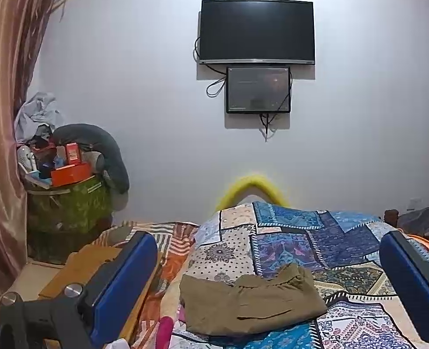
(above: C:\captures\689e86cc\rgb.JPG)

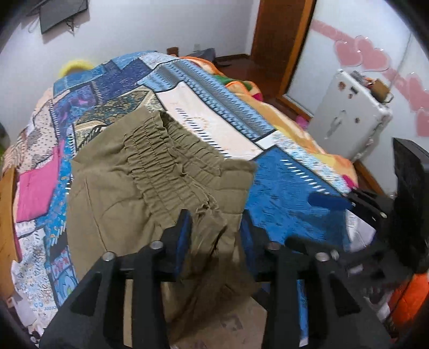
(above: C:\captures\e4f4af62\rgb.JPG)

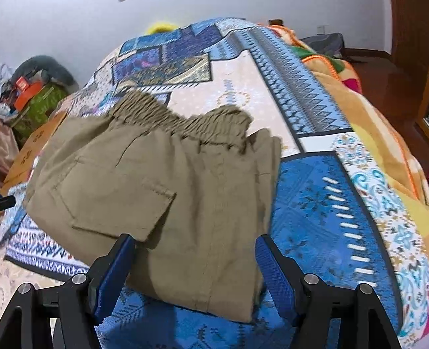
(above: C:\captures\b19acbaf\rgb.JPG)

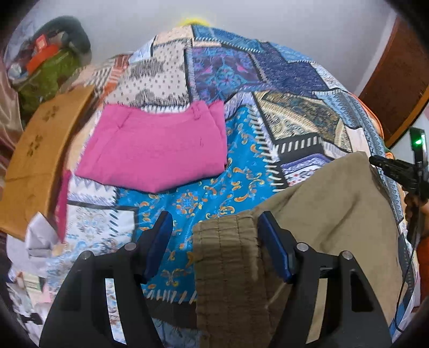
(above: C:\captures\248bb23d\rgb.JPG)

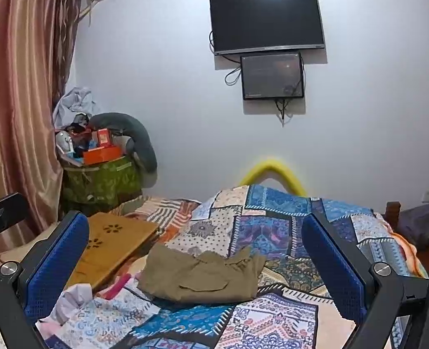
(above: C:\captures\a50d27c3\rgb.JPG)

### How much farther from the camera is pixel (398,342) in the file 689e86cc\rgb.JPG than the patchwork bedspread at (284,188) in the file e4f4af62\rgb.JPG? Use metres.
0.07

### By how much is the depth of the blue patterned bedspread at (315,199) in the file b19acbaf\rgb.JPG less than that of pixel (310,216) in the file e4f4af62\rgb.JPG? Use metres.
0.06

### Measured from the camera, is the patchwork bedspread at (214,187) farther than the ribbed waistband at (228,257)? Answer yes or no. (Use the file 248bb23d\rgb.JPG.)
Yes.

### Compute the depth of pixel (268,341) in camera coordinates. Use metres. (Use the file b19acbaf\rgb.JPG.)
0.09

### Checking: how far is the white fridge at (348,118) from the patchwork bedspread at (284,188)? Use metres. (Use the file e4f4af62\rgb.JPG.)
0.75

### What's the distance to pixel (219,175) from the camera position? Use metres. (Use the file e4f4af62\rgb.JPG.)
0.19

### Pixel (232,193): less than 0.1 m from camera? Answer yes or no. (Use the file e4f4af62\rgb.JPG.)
No.

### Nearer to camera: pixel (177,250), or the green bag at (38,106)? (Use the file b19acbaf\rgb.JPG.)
pixel (177,250)

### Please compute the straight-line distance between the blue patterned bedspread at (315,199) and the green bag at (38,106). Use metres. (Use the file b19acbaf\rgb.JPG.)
1.74

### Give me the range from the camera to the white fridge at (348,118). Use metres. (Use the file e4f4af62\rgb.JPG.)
0.62

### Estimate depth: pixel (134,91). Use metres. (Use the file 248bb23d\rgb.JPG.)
0.31

